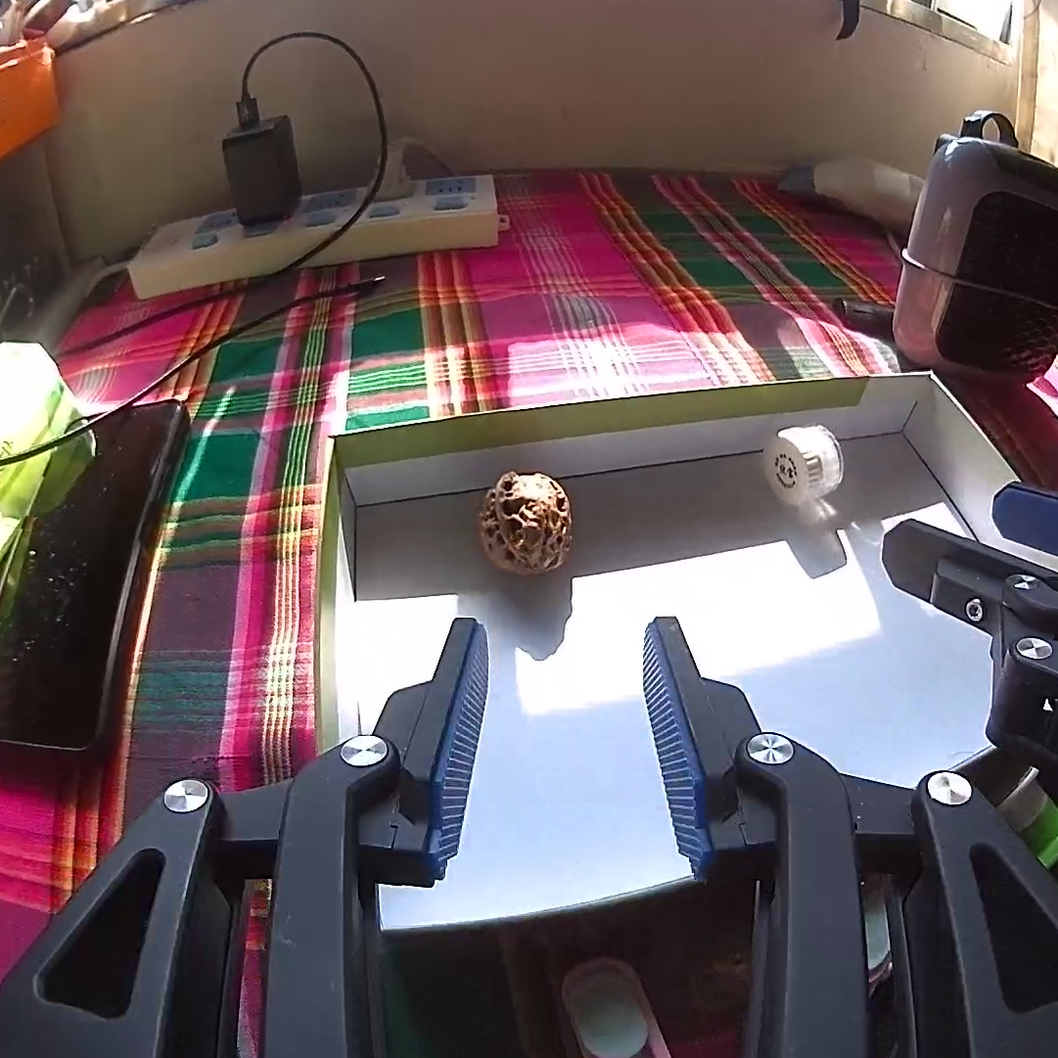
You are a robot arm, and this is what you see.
Question: If the picture were gradually cropped from its right side, which of the white power strip at pixel 313,230 or the black phone at pixel 75,571 would survive longer?
Answer: the black phone

Question: When swapping the brown walnut at pixel 526,524 and the black phone at pixel 75,571, which object travels toward the right of the frame: the brown walnut at pixel 526,524 or the black phone at pixel 75,571?
Answer: the black phone

Question: Suppose someone insists the white power strip at pixel 313,230 is not farther from the camera than the brown walnut at pixel 526,524. Are they right or wrong?
Answer: wrong

Question: Assuming identical actual sizes, which would cover more pixels: the white power strip at pixel 313,230 or the brown walnut at pixel 526,524?
Answer: the brown walnut

Question: Would a gripper starting at the left edge of the image have more or less risk of hitting the white power strip at pixel 313,230 than one at the right edge?
Answer: more

